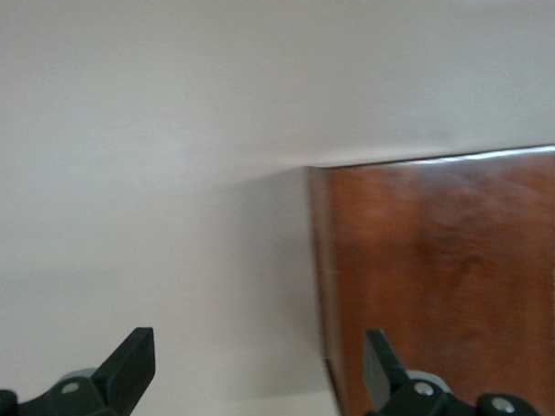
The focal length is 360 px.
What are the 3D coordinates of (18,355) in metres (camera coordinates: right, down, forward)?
(-0.450, 0.257, 0.614)

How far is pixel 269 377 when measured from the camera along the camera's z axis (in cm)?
62.9

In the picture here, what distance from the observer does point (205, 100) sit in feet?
1.865

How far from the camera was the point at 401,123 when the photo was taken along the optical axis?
0.578 m

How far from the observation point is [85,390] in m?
0.103

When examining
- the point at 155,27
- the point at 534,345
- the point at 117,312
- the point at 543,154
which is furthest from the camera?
the point at 117,312

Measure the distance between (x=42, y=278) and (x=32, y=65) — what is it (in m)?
0.344

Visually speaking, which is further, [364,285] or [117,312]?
[117,312]

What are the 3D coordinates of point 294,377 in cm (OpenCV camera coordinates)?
(3.1, 30.4, 63.0)

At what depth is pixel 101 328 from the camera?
611mm

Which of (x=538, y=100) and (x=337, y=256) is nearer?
(x=337, y=256)

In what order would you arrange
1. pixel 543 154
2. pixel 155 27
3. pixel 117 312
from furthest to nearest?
pixel 117 312, pixel 155 27, pixel 543 154

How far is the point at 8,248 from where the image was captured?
1.940 feet

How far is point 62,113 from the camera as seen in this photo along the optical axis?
0.566 metres

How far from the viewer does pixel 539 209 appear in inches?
15.10

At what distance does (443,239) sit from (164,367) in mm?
513

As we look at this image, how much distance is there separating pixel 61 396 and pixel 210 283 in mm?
514

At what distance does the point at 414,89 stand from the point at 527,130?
204 millimetres

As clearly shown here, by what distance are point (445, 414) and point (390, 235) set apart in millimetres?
298

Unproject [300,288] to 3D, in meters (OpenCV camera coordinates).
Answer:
(0.040, 0.138, 0.609)

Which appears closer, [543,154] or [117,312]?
[543,154]

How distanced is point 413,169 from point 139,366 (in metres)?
0.328

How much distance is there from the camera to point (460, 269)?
0.390 meters
